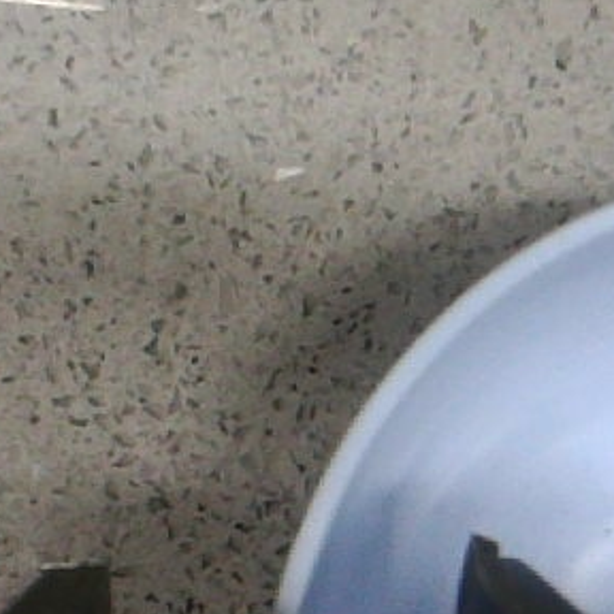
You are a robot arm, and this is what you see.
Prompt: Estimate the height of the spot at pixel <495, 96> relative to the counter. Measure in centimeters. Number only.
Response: 0.0

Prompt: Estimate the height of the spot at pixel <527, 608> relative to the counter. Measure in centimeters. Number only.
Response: 6.5

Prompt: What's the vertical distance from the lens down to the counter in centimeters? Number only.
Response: 16.8

